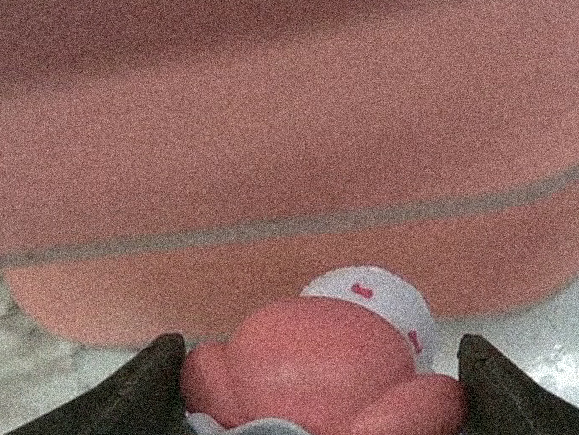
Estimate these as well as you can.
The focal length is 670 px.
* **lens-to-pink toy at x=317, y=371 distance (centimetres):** 12.0
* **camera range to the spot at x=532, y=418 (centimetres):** 9.0
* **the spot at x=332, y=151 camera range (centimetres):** 21.6
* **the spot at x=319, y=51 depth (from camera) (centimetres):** 23.0
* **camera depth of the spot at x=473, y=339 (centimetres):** 14.0
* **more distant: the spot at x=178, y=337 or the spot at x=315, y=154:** spot at x=315, y=154
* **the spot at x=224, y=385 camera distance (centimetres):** 12.6
